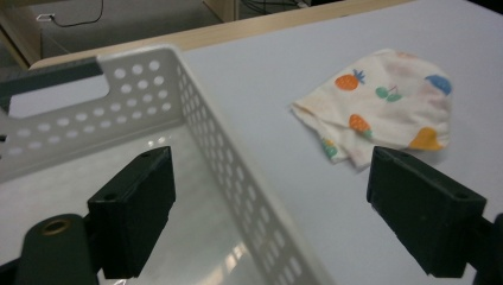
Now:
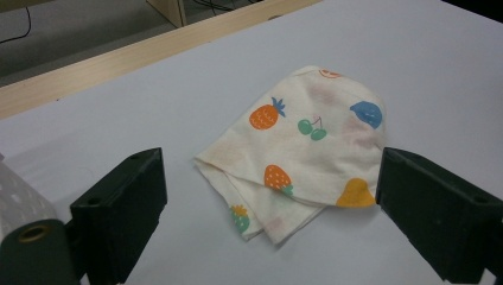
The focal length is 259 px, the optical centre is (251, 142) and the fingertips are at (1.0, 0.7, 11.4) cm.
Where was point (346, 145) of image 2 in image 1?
[421, 103]
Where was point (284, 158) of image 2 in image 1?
[365, 111]
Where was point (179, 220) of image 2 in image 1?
[281, 142]
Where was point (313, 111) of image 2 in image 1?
[390, 81]
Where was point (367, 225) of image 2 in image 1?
[436, 163]
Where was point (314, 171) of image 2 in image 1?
[390, 122]
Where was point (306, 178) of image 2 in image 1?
[383, 126]
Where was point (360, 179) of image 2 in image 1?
[431, 129]
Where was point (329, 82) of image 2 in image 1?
[404, 61]
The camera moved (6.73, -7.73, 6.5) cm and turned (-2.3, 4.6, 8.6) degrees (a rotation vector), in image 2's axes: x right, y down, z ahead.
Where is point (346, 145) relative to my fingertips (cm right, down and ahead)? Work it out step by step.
Same point in image 1: (421, 103)
Lens distortion: small
Corrected for the turn = (421, 103) rotated by (2.3, -4.6, -8.6) degrees = (386, 72)
Parallax in y = 72 - 145 = -73 px
Pixels from centre = 72 - 142 = -70 px
Depth = (focal length * move down - pixels from centre * move ahead) / parallax = (259 * (-7.73) - (-70) * 6.5) / (-73) = (-2002.07 - (-455)) / (-73) = -1547.07 / (-73) = 21.2 cm
Right of the camera = (x - centre x) * depth / focal length = (346 - 251) * 21.2 / 259 = 7.8 cm
Down from the camera = (y - centre y) * depth / focal length = (145 - 142) * 21.2 / 259 = 0.2 cm
Offset = (right, down, depth) - fingertips = (7.8, 0.2, 21.2) - (1.0, 0.7, 11.4) = (6.8, -0.5, 9.8) cm
Is that point where the fingertips would close? no
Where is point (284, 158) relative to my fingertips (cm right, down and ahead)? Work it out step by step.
Same point in image 1: (365, 111)
Lens distortion: small
Corrected for the turn = (365, 111) rotated by (2.3, -4.6, -8.6) degrees = (335, 87)
Parallax in y = 87 - 158 = -71 px
Pixels from centre = 87 - 142 = -55 px
Depth = (focal length * move down - pixels from centre * move ahead) / parallax = (259 * (-7.73) - (-55) * 6.5) / (-71) = (-2002.07 - (-357.5)) / (-71) = -1644.57 / (-71) = 23.2 cm
Right of the camera = (x - centre x) * depth / focal length = (284 - 251) * 23.2 / 259 = 3.0 cm
Down from the camera = (y - centre y) * depth / focal length = (158 - 142) * 23.2 / 259 = 1.4 cm
Offset = (right, down, depth) - fingertips = (3.0, 1.4, 23.2) - (1.0, 0.7, 11.4) = (2.0, 0.7, 11.8) cm
Is that point where the fingertips would close? no
